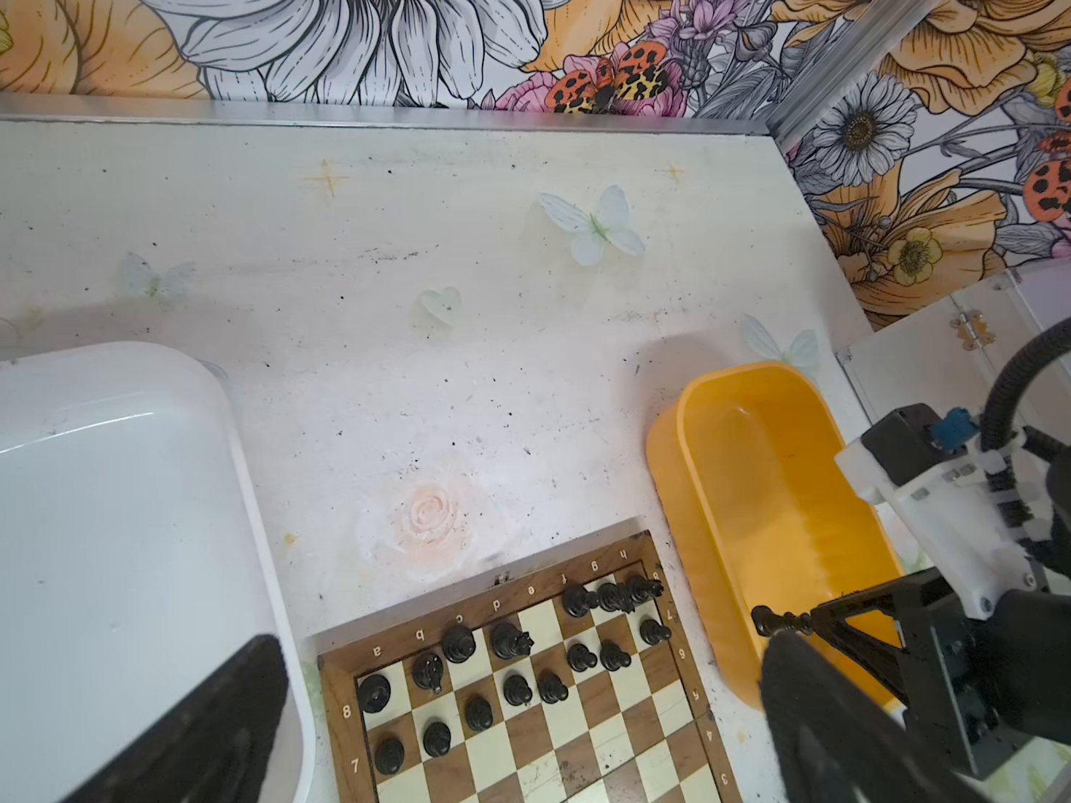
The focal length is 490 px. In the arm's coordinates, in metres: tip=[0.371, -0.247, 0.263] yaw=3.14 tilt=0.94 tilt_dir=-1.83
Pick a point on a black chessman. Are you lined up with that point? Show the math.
Black chessman: pixel (372, 693)
Where the gripper would land if lowered vertically: (393, 643)
Error right in the picture: about -0.009 m
Error up in the picture: about -0.024 m
Picture right, in the arm's axes = (cos(yaw), sin(yaw)) = (cos(3.14), sin(3.14)) = (-1.000, 0.002)
Picture up, in the arm's axes = (-sin(yaw), cos(yaw)) = (-0.002, -1.000)
Move = error right * picture right + error up * picture up = -0.009 * (-1.000, 0.002) + (-0.024) * (-0.002, -1.000) = (0.009, 0.024) m
New position = tip + move = (0.371, -0.247) + (0.009, 0.024) = (0.380, -0.223) m
Length of the move = sqrt(0.009^2 + 0.024^2) = 0.026 m
Lined up (within 0.02 m)? 0.026 >= 0.02, so no
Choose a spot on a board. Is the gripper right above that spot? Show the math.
Board: pixel (605, 763)
Where the gripper would land if lowered vertically: (393, 643)
Error right in the picture: about 0.138 m
Error up in the picture: about -0.066 m
Picture right, in the arm's axes = (cos(yaw), sin(yaw)) = (cos(3.14), sin(3.14)) = (-1.000, 0.002)
Picture up, in the arm's axes = (-sin(yaw), cos(yaw)) = (-0.002, -1.000)
Move = error right * picture right + error up * picture up = 0.138 * (-1.000, 0.002) + (-0.066) * (-0.002, -1.000) = (-0.138, 0.066) m
New position = tip + move = (0.371, -0.247) + (-0.138, 0.066) = (0.233, -0.181) m
Length of the move = sqrt((-0.138)^2 + 0.066^2) = 0.153 m
Lined up (within 0.02 m)? 0.153 >= 0.02, so no
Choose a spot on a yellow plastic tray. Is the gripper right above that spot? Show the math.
Yellow plastic tray: pixel (780, 538)
Where the gripper would land if lowered vertically: (393, 643)
Error right in the picture: about 0.327 m
Error up in the picture: about 0.072 m
Picture right, in the arm's axes = (cos(yaw), sin(yaw)) = (cos(3.14), sin(3.14)) = (-1.000, 0.002)
Picture up, in the arm's axes = (-sin(yaw), cos(yaw)) = (-0.002, -1.000)
Move = error right * picture right + error up * picture up = 0.327 * (-1.000, 0.002) + 0.072 * (-0.002, -1.000) = (-0.327, -0.071) m
New position = tip + move = (0.371, -0.247) + (-0.327, -0.071) = (0.044, -0.318) m
Length of the move = sqrt((-0.327)^2 + (-0.071)^2) = 0.335 m
Lined up (within 0.02 m)? 0.335 >= 0.02, so no
